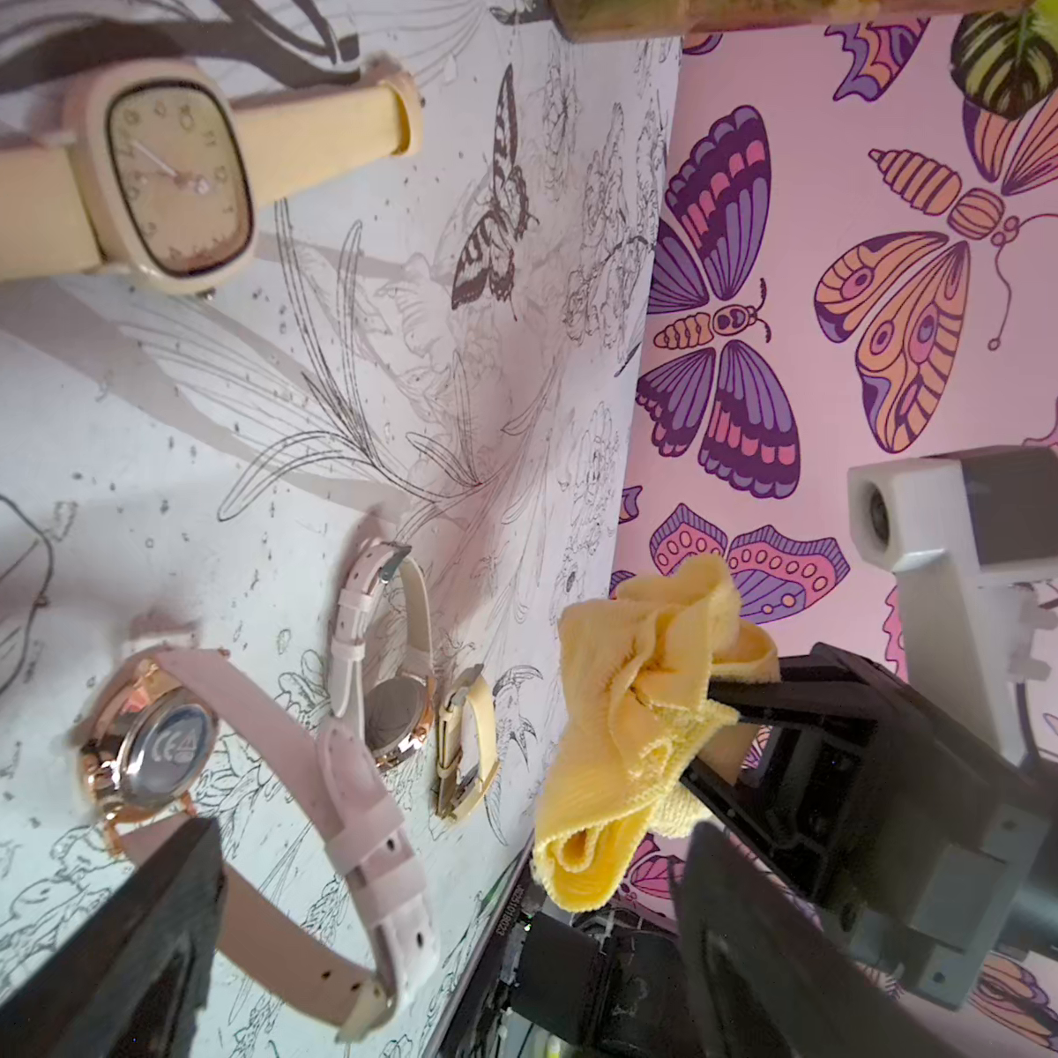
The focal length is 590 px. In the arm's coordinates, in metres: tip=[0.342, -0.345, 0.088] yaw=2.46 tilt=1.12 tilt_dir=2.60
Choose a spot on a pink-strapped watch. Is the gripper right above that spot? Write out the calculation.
Pink-strapped watch: at (160, 748)
Going straight down, the gripper lands at: (392, 827)
Offset right in the picture ≈ 0.000 m
Offset up in the picture ≈ -0.004 m
Picture right, in the arm's axes = (cos(yaw), sin(yaw)) = (cos(2.46), sin(2.46)) = (-0.777, 0.630)
Picture up, in the arm's axes = (-sin(yaw), cos(yaw)) = (-0.630, -0.777)
Move = offset right · picture right + offset up · picture up = 0.000 · (-0.777, 0.630) + (-0.004) · (-0.630, -0.777) = (0.003, 0.003) m
New position = tip + move = (0.342, -0.345) + (0.003, 0.003) = (0.345, -0.342) m
Length of the move = √(0.003² + 0.003²) = 0.004 m
Lined up (within 0.02 m)? 0.004 < 0.02, so yes
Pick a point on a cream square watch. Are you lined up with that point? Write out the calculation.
Cream square watch: at (177, 173)
Going straight down, the gripper lands at: (392, 827)
Offset right in the picture ≈ 0.020 m (measured in the arm's xy plane; from this camera angle, the point appears left of the landing spot)
Offset up in the picture ≈ 0.099 m
Picture right, in the arm's axes = (cos(yaw), sin(yaw)) = (cos(2.46), sin(2.46)) = (-0.777, 0.630)
Picture up, in the arm's axes = (-sin(yaw), cos(yaw)) = (-0.630, -0.777)
Move = offset right · picture right + offset up · picture up = 0.020 · (-0.777, 0.630) + 0.099 · (-0.630, -0.777) = (-0.078, -0.064) m
New position = tip + move = (0.342, -0.345) + (-0.078, -0.064) = (0.264, -0.409) m
Length of the move = √((-0.078)² + (-0.064)²) = 0.101 m
Lined up (within 0.02 m)? 0.101 ≥ 0.02, so no
